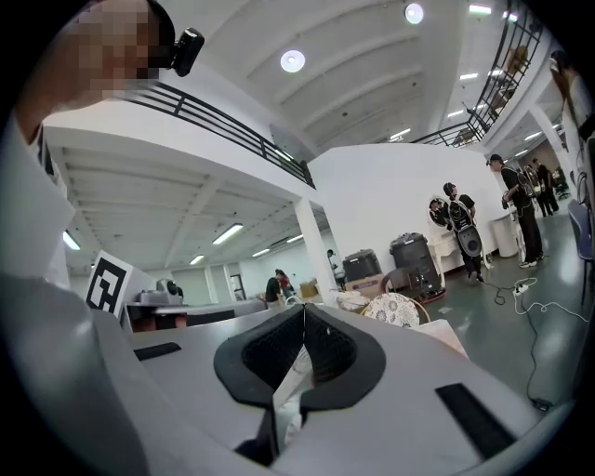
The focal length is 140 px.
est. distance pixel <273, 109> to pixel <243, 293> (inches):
277.8
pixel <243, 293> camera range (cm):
587.2
